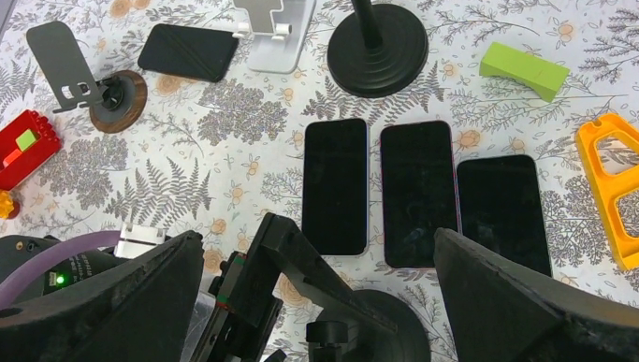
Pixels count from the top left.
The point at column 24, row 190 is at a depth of 0.572 meters.
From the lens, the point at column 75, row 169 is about 0.553 meters away.
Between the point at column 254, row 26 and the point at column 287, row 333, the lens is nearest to the point at column 287, row 333.
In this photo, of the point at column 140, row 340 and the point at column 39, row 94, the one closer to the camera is the point at column 140, row 340.
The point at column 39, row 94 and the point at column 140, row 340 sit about 0.671 meters from each other.
